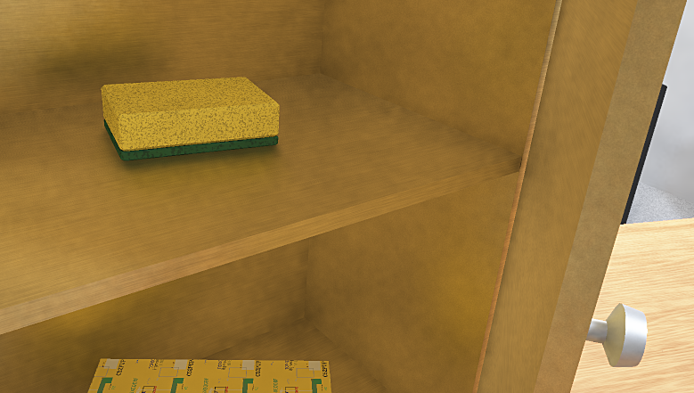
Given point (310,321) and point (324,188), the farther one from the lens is point (310,321).
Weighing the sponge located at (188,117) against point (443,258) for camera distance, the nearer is the sponge located at (188,117).
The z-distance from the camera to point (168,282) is 59.8 cm.
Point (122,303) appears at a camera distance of 57.4 cm.
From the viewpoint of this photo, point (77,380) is 57.5 cm away.
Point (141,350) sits 60.8 cm from the camera.
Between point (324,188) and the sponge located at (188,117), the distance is 9.8 cm.
